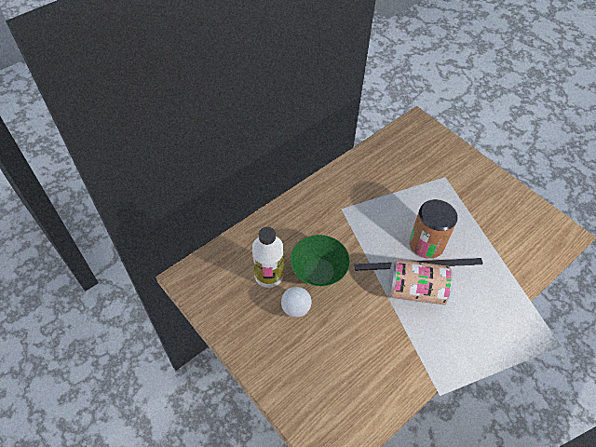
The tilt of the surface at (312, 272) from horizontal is 0°.
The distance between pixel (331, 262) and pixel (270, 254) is 165 millimetres.
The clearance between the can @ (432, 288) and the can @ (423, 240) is 39 millimetres.
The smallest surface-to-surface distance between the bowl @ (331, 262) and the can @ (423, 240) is 142 millimetres.
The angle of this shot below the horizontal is 55°.
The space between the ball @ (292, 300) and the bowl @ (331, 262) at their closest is 12 millimetres.
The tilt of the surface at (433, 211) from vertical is 90°.
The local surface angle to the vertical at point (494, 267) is 90°.
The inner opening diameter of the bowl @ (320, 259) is 113 millimetres.
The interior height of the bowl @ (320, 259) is 45 millimetres.
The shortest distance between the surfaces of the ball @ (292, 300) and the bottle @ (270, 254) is 34 millimetres.
